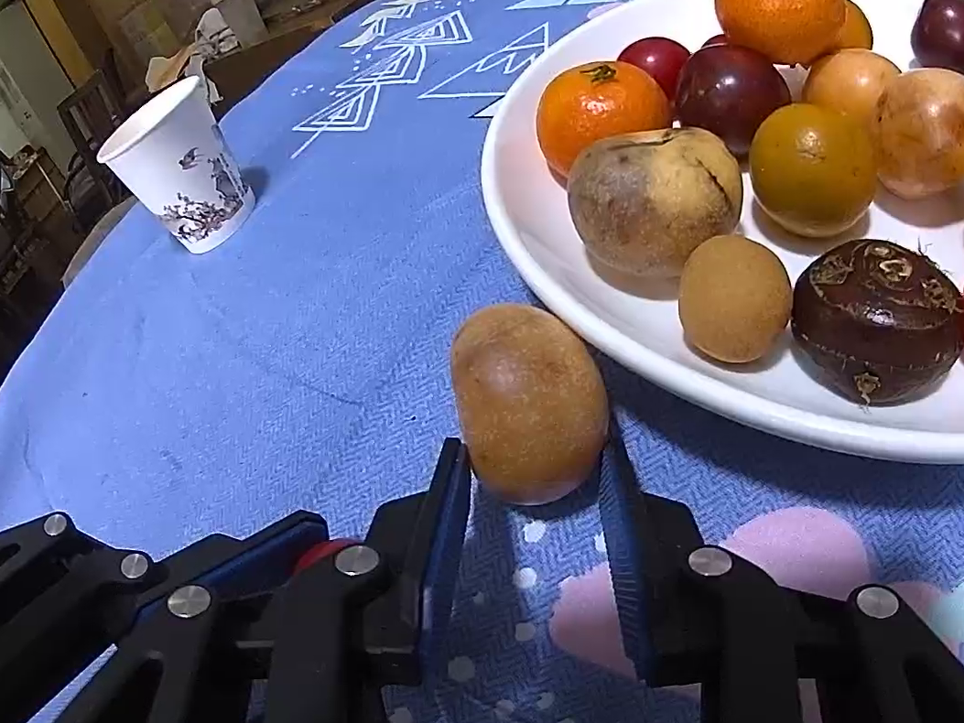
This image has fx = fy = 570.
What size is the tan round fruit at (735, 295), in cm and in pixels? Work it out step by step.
Actual size ≈ 2.7 cm
Endpoints: (710, 356), (757, 244)
Size in the image = √((757 - 710)² + (356 - 244)²) = 121 px
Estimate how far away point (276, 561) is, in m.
0.113
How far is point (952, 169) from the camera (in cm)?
12.1
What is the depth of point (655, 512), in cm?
9.6
